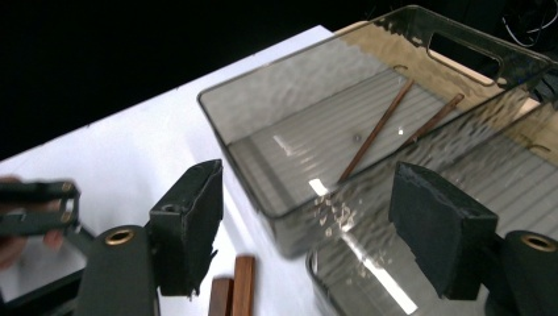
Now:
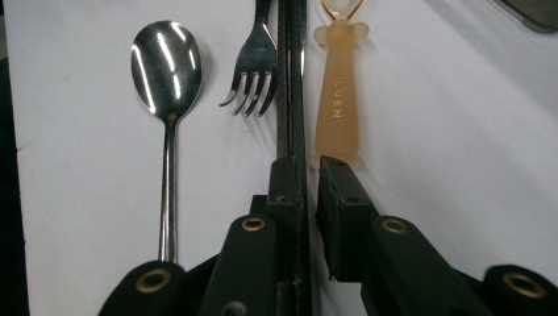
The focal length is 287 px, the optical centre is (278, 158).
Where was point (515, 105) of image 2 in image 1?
out of view
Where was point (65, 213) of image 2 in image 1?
out of view
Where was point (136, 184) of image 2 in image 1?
out of view
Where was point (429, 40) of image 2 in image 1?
out of view
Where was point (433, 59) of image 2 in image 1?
out of view
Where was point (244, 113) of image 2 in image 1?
out of view
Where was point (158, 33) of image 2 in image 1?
out of view
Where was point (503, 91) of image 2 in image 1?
out of view
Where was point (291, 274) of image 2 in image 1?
on the gripper
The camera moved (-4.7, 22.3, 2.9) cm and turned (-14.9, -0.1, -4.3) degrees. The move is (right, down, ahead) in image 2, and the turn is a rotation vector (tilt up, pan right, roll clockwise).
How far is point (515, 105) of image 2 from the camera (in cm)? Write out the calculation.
In image 1: out of view, so can't triangulate
Depth ≈ 12.7 cm
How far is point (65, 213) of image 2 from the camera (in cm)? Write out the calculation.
In image 1: out of view, so can't triangulate
Depth ≈ 12.7 cm
